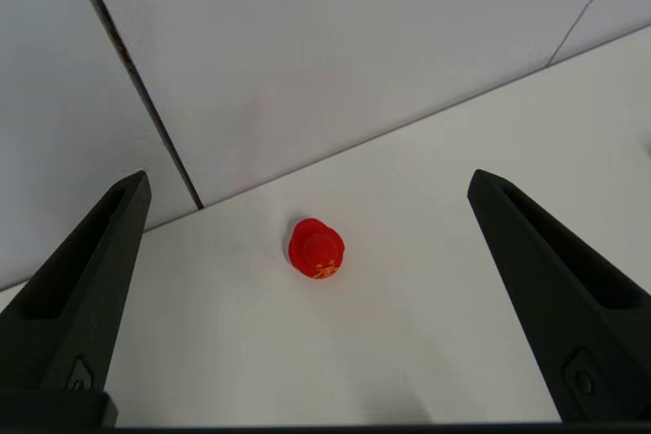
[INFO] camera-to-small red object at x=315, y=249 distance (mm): 349
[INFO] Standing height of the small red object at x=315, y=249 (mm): 31
